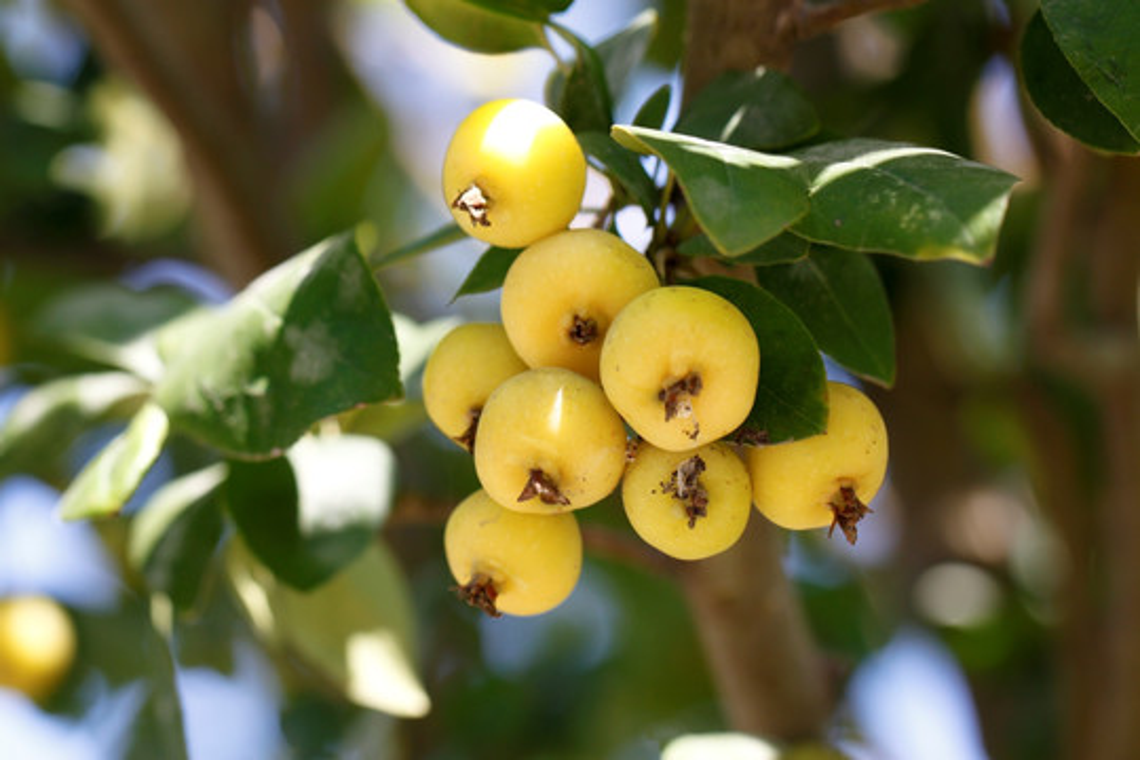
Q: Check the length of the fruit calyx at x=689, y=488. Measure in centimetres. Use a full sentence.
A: Judging from the image, the fruit calyx at x=689, y=488 is about 1 centimetre long.
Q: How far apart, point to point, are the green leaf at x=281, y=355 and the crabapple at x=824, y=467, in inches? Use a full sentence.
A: The segment joining the green leaf at x=281, y=355 and the crabapple at x=824, y=467 has a length of 4 inches.
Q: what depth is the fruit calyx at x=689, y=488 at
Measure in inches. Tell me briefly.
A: The fruit calyx at x=689, y=488 sits 12 inches from the camera.
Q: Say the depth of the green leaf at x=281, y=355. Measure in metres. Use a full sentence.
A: The green leaf at x=281, y=355 is at a depth of 0.33 metres.
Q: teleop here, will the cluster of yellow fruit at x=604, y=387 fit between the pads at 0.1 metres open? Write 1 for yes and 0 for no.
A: 1
